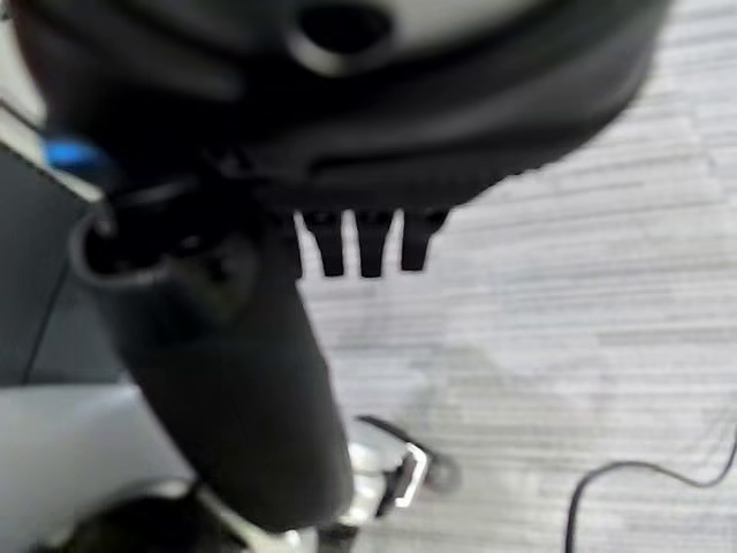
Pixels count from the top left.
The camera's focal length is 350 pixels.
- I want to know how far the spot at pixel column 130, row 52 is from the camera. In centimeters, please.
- 4.0 centimeters.
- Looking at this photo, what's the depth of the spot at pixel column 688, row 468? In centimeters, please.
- 48.5 centimeters.
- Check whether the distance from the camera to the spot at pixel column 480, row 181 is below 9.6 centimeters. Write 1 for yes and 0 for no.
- 1
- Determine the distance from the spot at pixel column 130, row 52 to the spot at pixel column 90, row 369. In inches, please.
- 34.7 inches.
